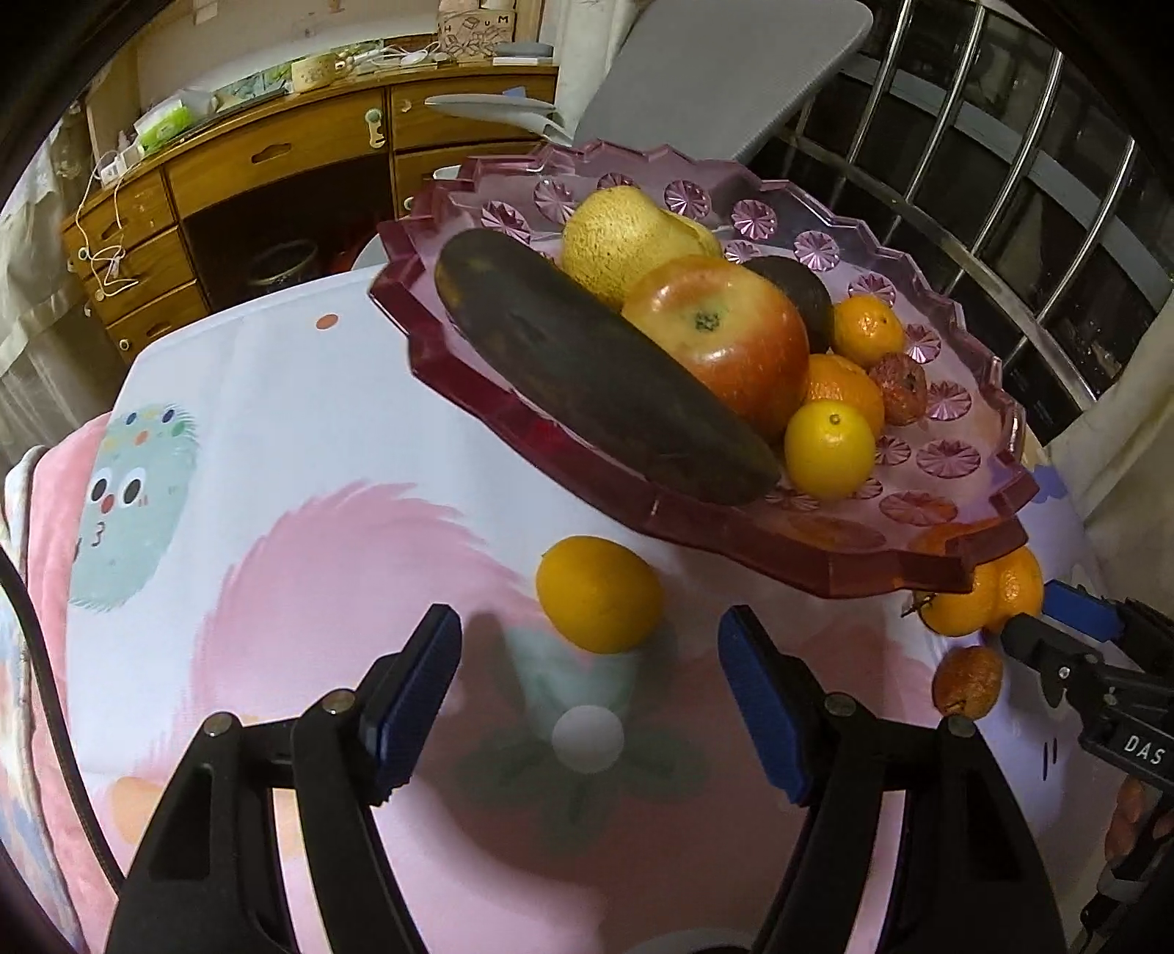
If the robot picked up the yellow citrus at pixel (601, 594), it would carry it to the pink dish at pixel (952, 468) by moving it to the right in the frame.
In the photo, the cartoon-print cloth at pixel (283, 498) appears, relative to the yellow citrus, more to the left.
